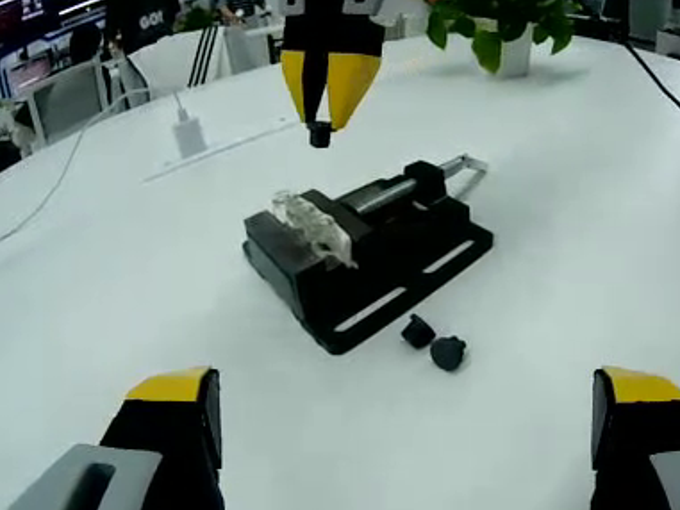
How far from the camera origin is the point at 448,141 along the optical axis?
43.0cm

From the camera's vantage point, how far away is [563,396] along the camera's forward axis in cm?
16.3

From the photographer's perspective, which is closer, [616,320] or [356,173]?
[616,320]

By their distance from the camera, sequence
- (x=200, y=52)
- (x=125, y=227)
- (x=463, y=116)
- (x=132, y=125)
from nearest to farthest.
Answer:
(x=125, y=227) < (x=463, y=116) < (x=132, y=125) < (x=200, y=52)

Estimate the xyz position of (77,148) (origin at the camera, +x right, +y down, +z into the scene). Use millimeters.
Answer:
(-620, -219, 697)

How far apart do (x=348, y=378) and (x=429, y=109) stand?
1.524ft

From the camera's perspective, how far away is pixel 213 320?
24.8 centimetres

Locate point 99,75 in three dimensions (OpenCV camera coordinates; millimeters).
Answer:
(-1295, -860, 1506)

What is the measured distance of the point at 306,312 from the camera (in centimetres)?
22.3

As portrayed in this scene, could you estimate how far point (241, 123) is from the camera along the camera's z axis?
0.590 meters

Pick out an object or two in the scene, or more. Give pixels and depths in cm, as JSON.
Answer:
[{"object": "potted plant", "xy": [502, 6], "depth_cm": 55.6}]

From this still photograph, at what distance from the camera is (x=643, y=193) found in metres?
0.290

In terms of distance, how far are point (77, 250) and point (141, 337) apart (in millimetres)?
191

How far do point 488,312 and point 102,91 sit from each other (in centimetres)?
208.0

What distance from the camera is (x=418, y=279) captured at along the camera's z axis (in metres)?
0.246

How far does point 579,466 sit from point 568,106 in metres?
0.583

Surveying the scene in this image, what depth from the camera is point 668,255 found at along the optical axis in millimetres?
217

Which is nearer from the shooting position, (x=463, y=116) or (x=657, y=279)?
(x=657, y=279)
